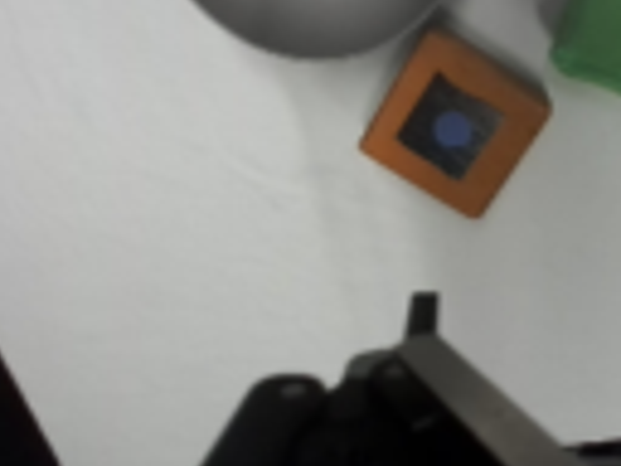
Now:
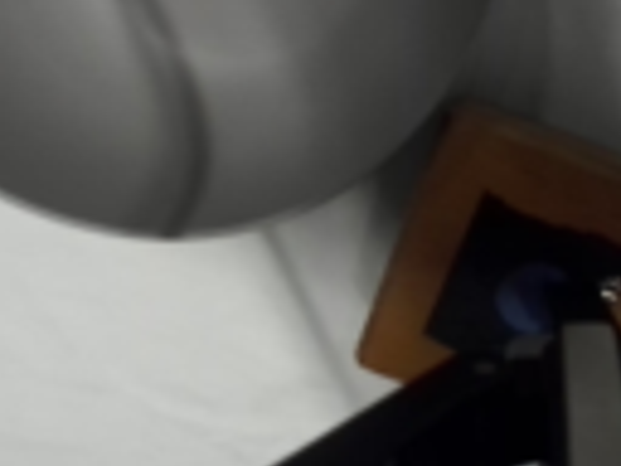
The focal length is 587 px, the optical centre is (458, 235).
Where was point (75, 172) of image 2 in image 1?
[243, 19]
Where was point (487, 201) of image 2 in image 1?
[437, 75]
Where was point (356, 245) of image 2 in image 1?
[366, 93]
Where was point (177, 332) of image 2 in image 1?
[255, 125]
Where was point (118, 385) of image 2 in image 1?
[214, 151]
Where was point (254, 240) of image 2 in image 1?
[310, 79]
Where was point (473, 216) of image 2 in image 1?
[429, 81]
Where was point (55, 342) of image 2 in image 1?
[183, 118]
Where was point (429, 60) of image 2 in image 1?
[421, 0]
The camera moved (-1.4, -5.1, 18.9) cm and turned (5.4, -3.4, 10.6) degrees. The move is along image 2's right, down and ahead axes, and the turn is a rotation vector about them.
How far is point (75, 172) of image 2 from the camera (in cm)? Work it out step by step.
Match in image 1: (243, 19)
Lens distortion: small
With the camera's turn undone = (243, 19) rotated by (-5.4, 3.4, -10.6) degrees = (257, 121)
Disparity in x = 257 − 75 = 182 px
Pixels from centre = 257 − 458 = -201 px
Depth = (focal length × move right − pixels from centre × move ahead) / disparity = (587 × (-1.4) − (-201) × 18.9) / 182 = (-821.8 − (-3798.9)) / 182 = 2977.1 / 182 = 16.4 cm
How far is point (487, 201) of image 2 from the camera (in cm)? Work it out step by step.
Match in image 1: (437, 75)
Lens distortion: small
With the camera's turn undone = (437, 75) rotated by (-5.4, 3.4, -10.6) degrees = (448, 136)
Disparity in y = 136 − 201 = -65 px
Pixels from centre = 136 − 235 = -99 px
Depth = (focal length × move down − pixels from centre × move ahead) / disparity = (587 × (-5.1) − (-99) × 18.9) / (-65) = (-2993.7 − (-1871.1)) / (-65) = -1122.6 / (-65) = 17.3 cm
